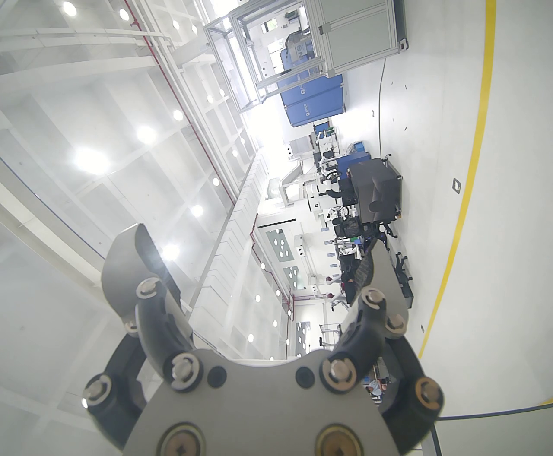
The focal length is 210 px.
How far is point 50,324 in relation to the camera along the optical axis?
7.363 feet

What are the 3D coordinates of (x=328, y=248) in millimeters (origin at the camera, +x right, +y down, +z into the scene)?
(2093, 593, 6942)

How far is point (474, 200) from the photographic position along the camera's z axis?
50.54 inches

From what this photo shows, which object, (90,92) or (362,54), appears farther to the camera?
(90,92)

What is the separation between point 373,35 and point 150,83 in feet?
16.686

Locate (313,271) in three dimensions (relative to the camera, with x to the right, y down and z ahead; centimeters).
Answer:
(172.6, 148.8, 742.2)

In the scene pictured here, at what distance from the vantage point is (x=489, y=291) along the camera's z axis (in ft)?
4.184

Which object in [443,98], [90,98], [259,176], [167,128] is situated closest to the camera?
[443,98]

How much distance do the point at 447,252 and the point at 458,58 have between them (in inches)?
60.50

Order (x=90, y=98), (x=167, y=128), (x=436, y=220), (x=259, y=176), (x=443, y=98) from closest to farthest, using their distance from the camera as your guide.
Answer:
(x=443, y=98) < (x=436, y=220) < (x=90, y=98) < (x=167, y=128) < (x=259, y=176)

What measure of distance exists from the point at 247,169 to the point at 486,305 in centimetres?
697.1

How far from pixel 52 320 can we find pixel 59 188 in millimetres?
1622

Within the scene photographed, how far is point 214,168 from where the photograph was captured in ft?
20.090

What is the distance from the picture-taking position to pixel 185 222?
5079 mm

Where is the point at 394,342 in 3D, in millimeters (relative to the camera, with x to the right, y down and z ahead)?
(61, 53, 95)

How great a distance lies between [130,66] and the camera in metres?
3.896

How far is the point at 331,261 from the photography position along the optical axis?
7082 millimetres

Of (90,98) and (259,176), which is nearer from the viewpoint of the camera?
(90,98)

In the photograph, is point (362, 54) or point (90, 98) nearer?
point (362, 54)

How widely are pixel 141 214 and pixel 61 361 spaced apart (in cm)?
244.8

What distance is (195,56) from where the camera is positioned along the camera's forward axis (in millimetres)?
5526

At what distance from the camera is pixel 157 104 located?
15.548 feet

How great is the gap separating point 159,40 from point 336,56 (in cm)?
544.8
